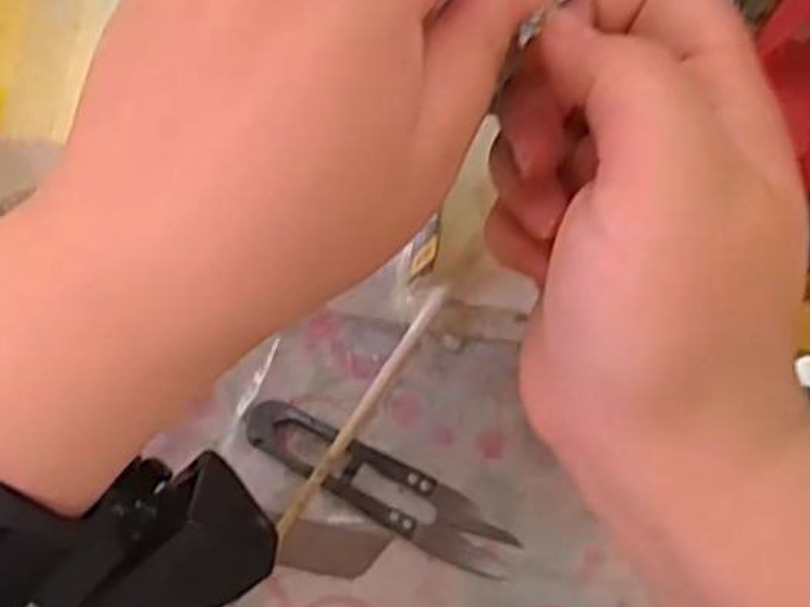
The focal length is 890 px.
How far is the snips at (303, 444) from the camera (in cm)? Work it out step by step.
Endpoints: (249, 409), (517, 549)
Actual size ≈ 10.7 cm
Size in the image = √((517 − 249)² + (549 − 409)²) = 302 px
Depth = focal length × actual size / size in the image = 890 × 10.7 / 302 = 31.5 cm
